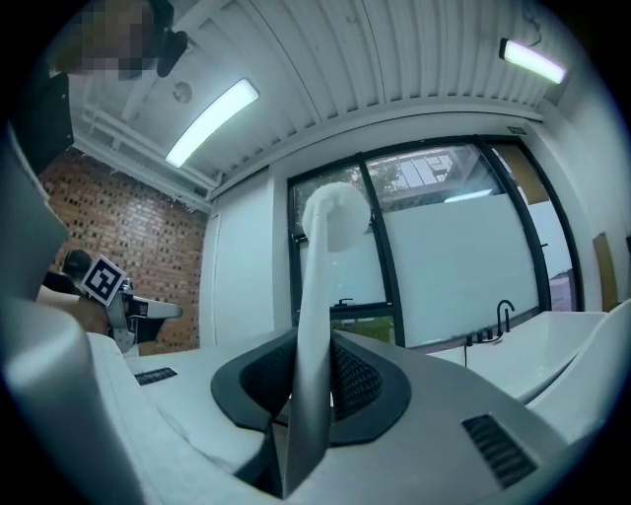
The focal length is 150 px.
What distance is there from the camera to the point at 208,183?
277.2 centimetres

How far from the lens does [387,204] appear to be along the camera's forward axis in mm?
2045

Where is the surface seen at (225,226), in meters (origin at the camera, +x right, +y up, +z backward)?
(-1.733, 0.556, -2.776)

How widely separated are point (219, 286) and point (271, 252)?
1.290 m

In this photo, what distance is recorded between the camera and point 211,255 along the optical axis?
2753mm

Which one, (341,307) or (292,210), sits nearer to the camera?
(341,307)

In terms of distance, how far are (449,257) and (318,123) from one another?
2928 millimetres

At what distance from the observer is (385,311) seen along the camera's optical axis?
1642mm

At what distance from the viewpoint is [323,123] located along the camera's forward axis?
2120 millimetres

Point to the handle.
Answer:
[314, 336]

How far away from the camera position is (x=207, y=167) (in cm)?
268.9

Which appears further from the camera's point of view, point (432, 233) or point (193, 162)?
point (193, 162)

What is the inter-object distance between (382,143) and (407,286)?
2473 mm

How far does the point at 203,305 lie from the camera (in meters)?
2.523

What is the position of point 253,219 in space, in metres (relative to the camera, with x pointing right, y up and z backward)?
(-0.972, 0.585, -2.434)

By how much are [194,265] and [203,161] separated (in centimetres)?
226.8

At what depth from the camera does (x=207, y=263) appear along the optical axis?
9.041 ft
